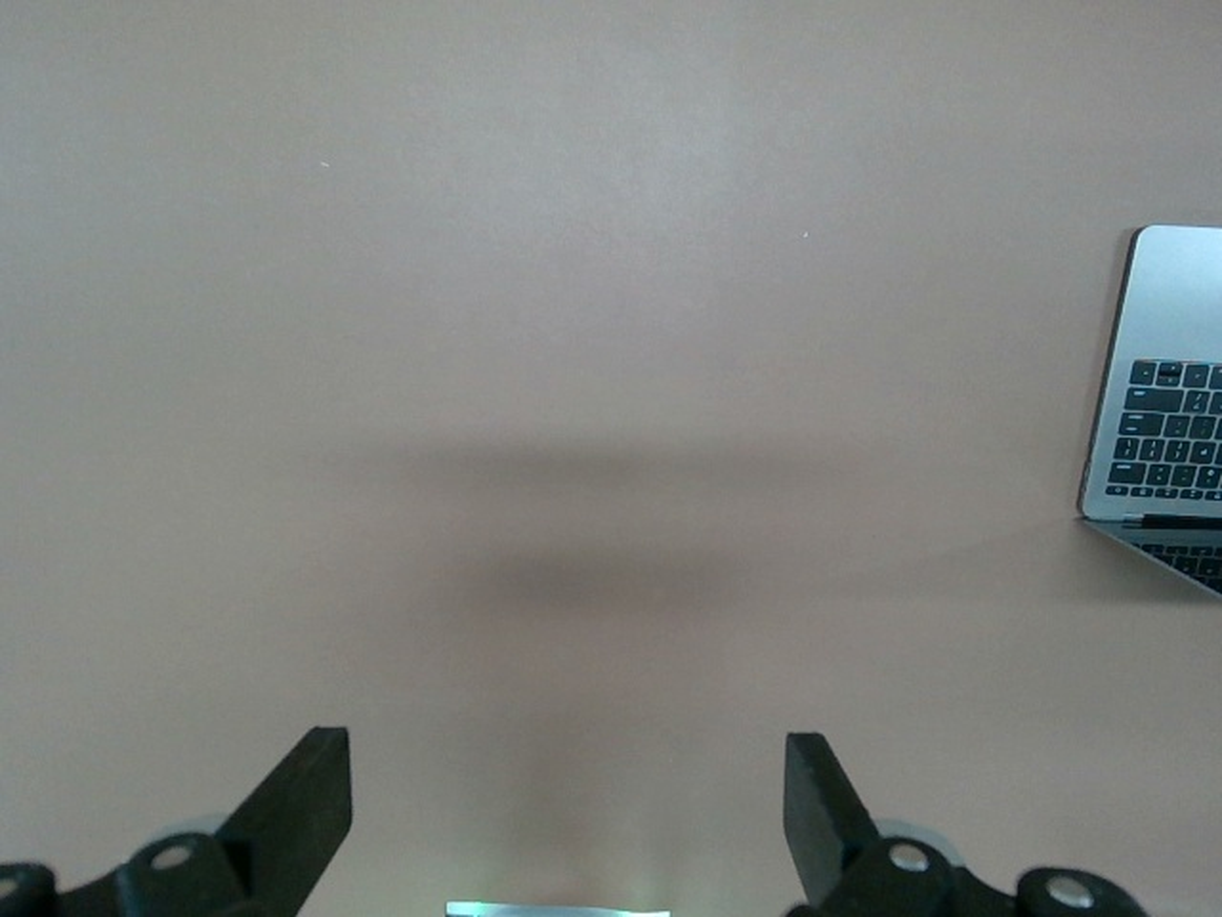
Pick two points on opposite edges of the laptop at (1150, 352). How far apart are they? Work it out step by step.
True size ≈ 22.6 cm
Edges: (1150, 226), (1150, 556)
Size in the image = 556 - 226 = 330 px
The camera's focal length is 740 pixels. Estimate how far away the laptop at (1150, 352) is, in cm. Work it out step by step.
Depth = focal length · true size / size in the image = 740 · 22.6 / 330 = 50.7 cm
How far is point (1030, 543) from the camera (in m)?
0.559
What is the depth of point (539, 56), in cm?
47.9
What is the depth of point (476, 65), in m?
0.481
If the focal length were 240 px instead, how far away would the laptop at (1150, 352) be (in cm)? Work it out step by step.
Depth = focal length · true size / size in the image = 240 · 22.6 / 330 = 16.4 cm
